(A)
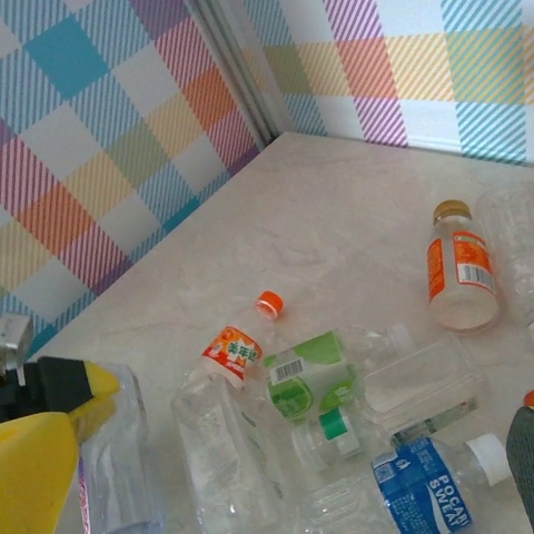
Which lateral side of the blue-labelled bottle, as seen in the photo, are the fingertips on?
left

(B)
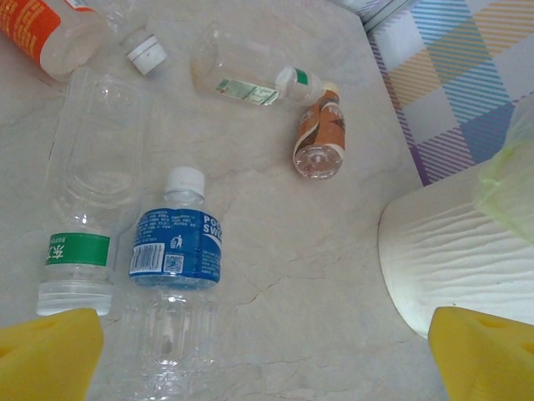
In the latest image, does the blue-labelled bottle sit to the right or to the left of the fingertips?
left

